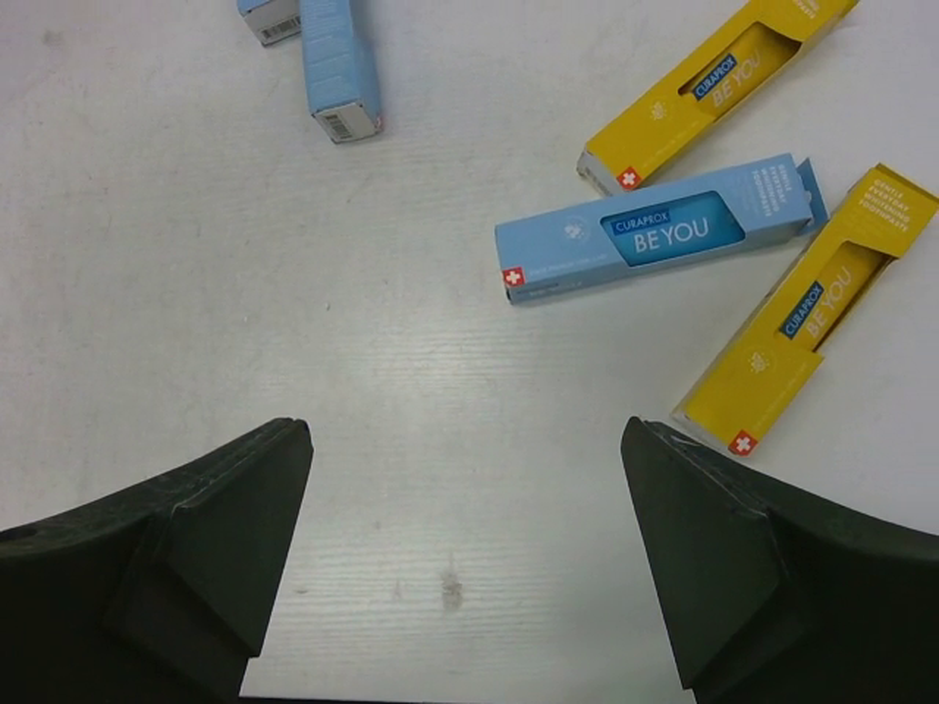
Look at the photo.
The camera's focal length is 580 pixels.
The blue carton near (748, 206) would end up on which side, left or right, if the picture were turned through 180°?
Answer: Left
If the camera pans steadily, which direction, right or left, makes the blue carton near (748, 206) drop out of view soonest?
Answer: Left
